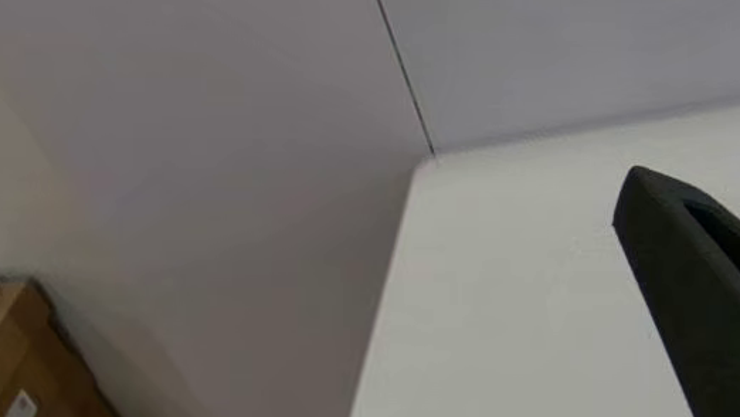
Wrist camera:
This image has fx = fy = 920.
<question>How far is point 73,353 from me, looking through this camera? Reply in plain English.</question>
<answer>Depth: 131.0cm.</answer>
<question>Could you estimate how far point 301,26 is from the camera? Reply in plain English.</question>
<answer>83.0cm or so.</answer>
<question>Tell me the distance between the camera and point 271,376. Reply in plain English.</question>
<answer>Roughly 116.4cm.</answer>
<question>Depth of point 61,253 from the viewer? Reply in plain English.</question>
<answer>Approximately 118.8cm.</answer>
